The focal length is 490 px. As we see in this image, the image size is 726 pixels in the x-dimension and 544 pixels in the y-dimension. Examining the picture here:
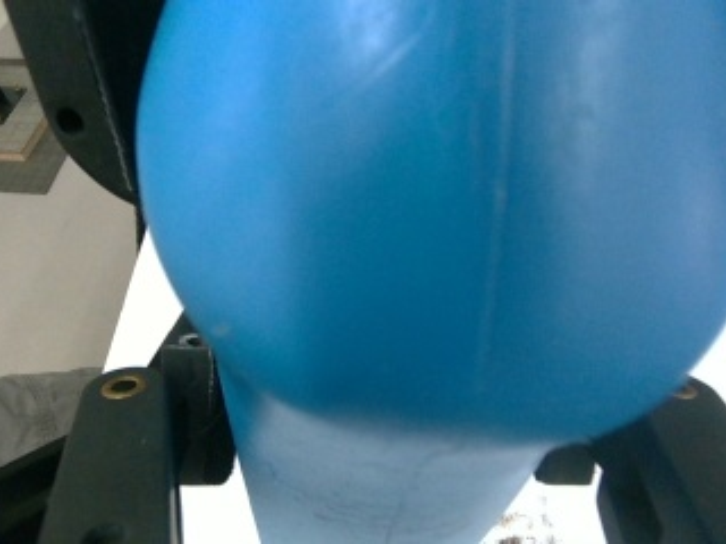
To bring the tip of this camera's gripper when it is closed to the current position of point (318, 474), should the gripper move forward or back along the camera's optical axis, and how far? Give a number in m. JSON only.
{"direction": "back", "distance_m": 0.048}

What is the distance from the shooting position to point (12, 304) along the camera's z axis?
3.401 feet

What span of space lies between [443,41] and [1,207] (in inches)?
58.95

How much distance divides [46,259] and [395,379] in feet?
4.283

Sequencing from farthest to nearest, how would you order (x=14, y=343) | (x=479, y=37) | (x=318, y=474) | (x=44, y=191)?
(x=44, y=191) > (x=14, y=343) > (x=318, y=474) > (x=479, y=37)

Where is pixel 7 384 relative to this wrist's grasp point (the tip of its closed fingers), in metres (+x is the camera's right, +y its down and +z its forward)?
(-0.297, 0.088, 0.274)

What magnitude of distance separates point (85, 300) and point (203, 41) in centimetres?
118.3

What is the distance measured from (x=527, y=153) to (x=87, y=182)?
144.2 centimetres

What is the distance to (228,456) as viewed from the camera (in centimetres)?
8.0

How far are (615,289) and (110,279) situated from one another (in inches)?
47.48

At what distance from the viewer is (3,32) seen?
63.00 inches

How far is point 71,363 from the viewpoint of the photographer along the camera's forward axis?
966 millimetres

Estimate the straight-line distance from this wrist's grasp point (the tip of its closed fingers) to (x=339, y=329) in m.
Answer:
0.067

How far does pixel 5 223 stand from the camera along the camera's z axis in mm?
1165

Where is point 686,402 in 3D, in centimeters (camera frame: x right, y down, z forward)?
(4.7, 1.9, 7.6)

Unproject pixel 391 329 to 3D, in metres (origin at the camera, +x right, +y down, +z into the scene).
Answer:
(0.002, 0.005, 0.045)

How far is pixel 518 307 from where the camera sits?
0.149 feet

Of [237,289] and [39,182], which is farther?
[39,182]

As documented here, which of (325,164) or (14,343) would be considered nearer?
(325,164)

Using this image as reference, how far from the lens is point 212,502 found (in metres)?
0.259

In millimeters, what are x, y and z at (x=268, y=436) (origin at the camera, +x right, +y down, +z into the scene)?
(-12, 21, 61)

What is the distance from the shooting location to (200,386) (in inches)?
3.21

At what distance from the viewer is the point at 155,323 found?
12.52 inches

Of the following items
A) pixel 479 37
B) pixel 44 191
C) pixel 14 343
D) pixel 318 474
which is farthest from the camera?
pixel 44 191

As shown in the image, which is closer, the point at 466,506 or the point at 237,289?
the point at 237,289

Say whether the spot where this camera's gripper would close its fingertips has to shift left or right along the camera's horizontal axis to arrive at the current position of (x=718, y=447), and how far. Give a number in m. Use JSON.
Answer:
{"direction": "right", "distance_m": 0.046}

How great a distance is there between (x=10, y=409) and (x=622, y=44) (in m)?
0.456
